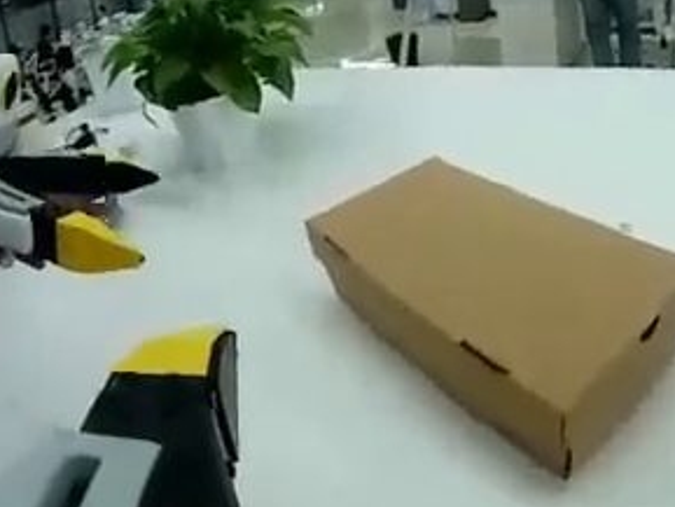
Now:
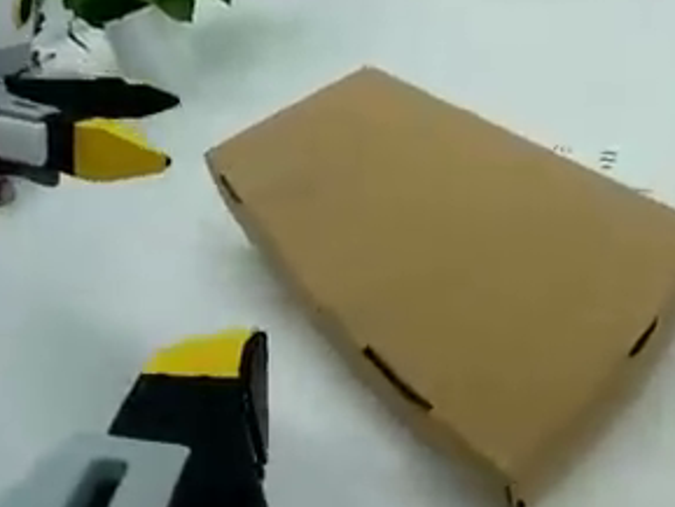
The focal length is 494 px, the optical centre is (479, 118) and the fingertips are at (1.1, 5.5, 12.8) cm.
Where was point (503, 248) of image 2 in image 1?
[548, 276]
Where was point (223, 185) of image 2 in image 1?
[325, 244]
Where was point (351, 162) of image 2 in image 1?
[432, 225]
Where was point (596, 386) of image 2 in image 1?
[618, 357]
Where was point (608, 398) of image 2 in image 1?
[634, 381]
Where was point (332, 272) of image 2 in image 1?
[428, 296]
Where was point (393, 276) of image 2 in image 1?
[473, 297]
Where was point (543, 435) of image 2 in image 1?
[582, 388]
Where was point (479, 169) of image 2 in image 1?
[528, 227]
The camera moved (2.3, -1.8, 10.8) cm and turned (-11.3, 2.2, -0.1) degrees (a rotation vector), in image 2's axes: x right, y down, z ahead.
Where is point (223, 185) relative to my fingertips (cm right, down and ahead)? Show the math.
Same point in image 1: (325, 244)
Lens distortion: too large to triangulate
Estimated depth ~ 29.3 cm
Right of the camera ~ -17.0 cm
Down from the camera ~ 4.5 cm
From the fingertips = (right, down, depth) - fingertips = (-17.0, 4.5, 29.3) - (1.1, 5.5, 12.8) = (-18.1, -1.0, 16.5) cm
Between the fingers? no
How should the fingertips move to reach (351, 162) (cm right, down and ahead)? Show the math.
Same point in image 1: (432, 225)
Lens distortion: small
Corrected for the turn = (432, 225) rotated by (11.3, -2.2, 0.1) degrees = (414, 126)
Shift in x = 414 - 351 = 63 px
Pixels from centre = 414 - 479 = -65 px
Depth = (focal length * move right - pixels from centre * move ahead) / shift = (494 * 2.3 - (-65) * 10.8) / 63 = (1136.2 - (-702)) / 63 = 1838.2 / 63 = 29.2 cm
Right of the camera ~ -7.8 cm
Down from the camera ~ 2.7 cm
From the fingertips = (right, down, depth) - fingertips = (-7.8, 2.7, 29.2) - (1.1, 5.5, 12.8) = (-8.9, -2.8, 16.4) cm
Between the fingers? no
